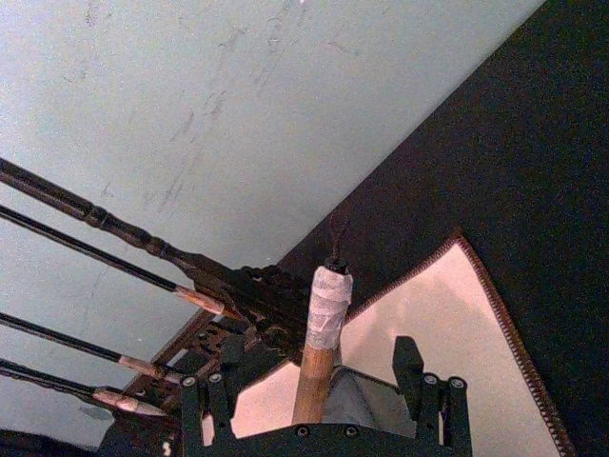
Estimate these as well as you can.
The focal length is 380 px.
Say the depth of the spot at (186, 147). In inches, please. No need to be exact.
Maybe 15 inches.
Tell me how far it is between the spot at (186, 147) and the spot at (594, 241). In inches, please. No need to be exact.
Somewhere around 14 inches.
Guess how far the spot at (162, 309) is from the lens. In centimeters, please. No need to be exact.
I'd say 57 centimeters.
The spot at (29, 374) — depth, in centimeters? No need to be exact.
It's roughly 35 centimeters from the lens.
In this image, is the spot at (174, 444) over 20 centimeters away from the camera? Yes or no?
yes
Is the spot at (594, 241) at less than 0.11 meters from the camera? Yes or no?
no
